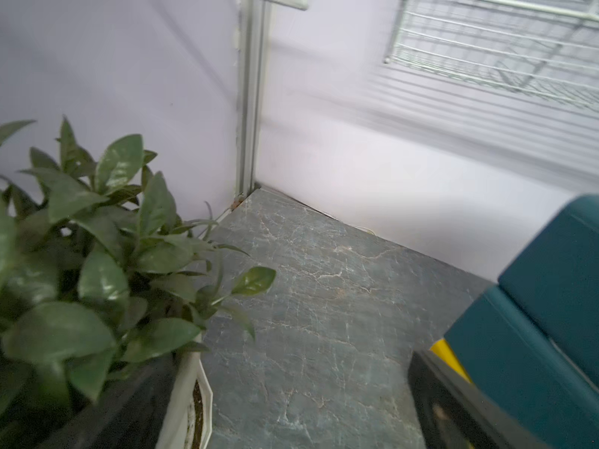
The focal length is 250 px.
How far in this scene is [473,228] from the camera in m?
0.44

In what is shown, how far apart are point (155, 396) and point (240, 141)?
0.44 meters

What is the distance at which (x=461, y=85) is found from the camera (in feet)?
1.18

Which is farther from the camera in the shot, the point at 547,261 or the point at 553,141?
the point at 553,141

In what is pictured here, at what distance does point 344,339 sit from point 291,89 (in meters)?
0.37

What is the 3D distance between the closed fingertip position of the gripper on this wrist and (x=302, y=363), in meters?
0.20

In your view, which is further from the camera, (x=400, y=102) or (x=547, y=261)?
(x=400, y=102)

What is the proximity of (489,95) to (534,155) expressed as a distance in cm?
10.3

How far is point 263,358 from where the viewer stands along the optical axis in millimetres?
274

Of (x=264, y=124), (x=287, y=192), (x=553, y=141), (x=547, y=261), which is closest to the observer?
(x=547, y=261)

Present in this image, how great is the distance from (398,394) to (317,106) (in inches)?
15.46

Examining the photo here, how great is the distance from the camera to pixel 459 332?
0.22 m

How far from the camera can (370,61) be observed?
1.230 ft

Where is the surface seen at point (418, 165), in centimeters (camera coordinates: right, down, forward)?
(19.1, -8.9, 41.9)

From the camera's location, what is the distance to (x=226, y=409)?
234 millimetres

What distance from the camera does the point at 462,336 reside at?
0.711 feet

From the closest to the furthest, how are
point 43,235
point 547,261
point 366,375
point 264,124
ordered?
point 43,235 → point 547,261 → point 366,375 → point 264,124

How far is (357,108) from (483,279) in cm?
34.1

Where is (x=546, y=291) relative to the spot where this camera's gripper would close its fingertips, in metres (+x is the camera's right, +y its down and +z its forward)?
(0.156, -0.011, 0.068)

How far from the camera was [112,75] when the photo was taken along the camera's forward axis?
0.728ft

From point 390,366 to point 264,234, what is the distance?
24.6 cm

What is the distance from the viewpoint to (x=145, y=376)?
0.07 m

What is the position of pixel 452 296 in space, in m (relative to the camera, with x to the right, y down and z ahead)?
(0.232, 0.102, 0.400)

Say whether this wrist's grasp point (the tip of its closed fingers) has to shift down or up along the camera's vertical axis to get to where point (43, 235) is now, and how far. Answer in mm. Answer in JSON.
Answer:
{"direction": "up", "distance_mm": 45}

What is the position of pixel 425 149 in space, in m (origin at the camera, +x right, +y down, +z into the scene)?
(0.197, -0.111, 0.406)

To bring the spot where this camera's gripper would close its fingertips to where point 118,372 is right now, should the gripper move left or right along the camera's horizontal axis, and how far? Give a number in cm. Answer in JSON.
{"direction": "left", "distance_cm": 5.8}

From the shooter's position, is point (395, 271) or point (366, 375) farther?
point (395, 271)
